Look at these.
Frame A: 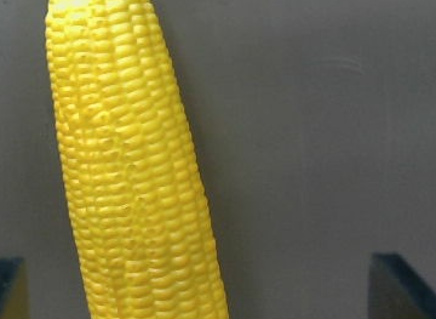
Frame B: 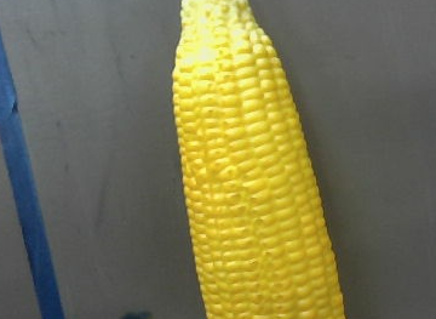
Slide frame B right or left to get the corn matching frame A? left
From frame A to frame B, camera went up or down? up
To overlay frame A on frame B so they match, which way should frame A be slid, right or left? right
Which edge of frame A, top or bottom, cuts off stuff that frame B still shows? top
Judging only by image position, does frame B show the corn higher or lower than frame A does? lower
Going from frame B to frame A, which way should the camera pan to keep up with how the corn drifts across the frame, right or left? left
